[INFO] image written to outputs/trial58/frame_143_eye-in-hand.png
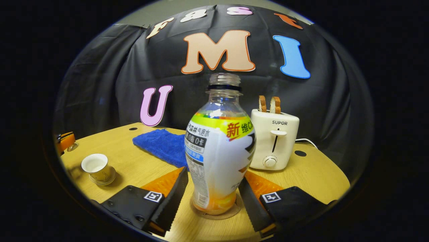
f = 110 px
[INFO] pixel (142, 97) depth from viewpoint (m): 0.714
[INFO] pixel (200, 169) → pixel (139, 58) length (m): 1.041
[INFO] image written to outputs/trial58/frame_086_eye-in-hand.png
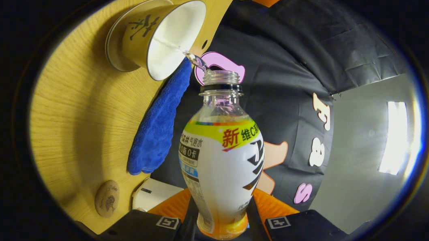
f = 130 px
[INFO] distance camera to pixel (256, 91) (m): 0.792
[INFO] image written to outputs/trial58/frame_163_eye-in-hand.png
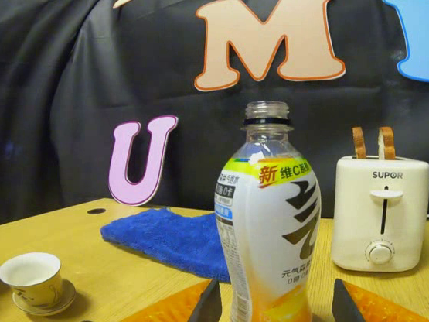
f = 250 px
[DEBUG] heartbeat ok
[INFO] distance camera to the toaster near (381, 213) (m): 0.252
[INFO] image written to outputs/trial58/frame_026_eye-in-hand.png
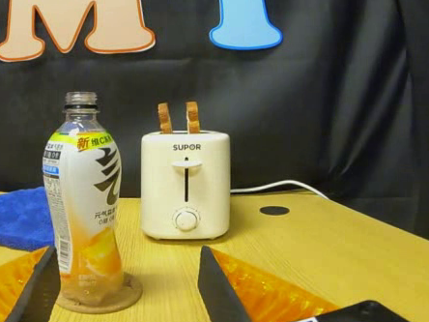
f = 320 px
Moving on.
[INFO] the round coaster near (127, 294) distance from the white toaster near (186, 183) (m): 0.214
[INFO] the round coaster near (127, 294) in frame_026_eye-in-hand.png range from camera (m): 0.299
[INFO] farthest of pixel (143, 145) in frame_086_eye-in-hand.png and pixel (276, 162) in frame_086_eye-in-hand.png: pixel (276, 162) in frame_086_eye-in-hand.png
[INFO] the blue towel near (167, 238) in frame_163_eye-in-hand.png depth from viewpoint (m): 0.415
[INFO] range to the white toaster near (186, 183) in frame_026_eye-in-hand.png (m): 0.465
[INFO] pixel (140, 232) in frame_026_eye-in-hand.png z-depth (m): 0.530
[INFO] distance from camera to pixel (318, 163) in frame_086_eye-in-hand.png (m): 0.878
